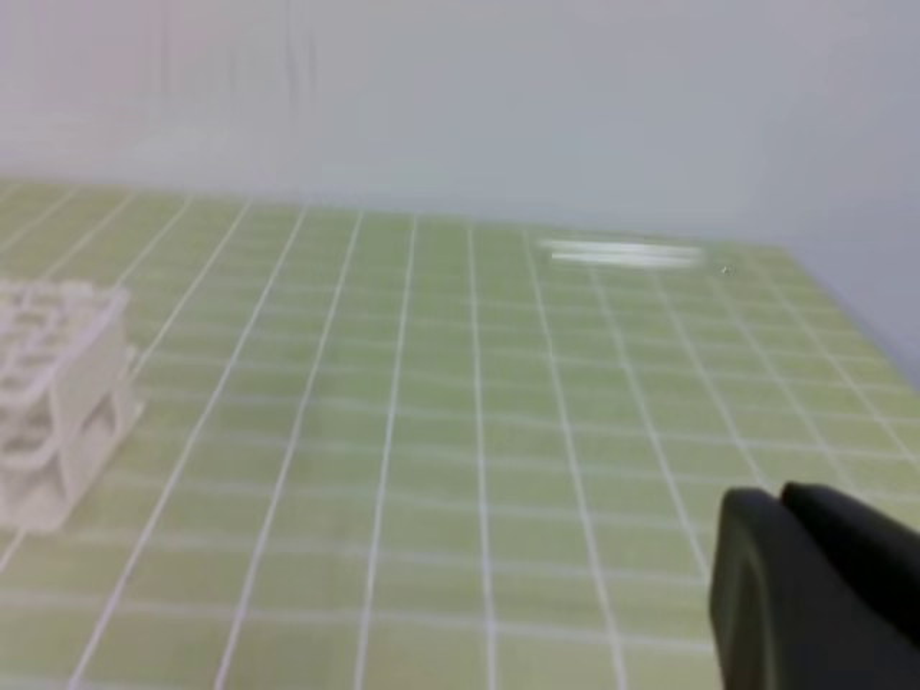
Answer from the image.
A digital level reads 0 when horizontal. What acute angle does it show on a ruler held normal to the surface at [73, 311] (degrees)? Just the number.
86

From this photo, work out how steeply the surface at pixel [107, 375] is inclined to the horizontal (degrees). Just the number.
90

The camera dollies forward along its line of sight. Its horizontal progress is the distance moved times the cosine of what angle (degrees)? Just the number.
26

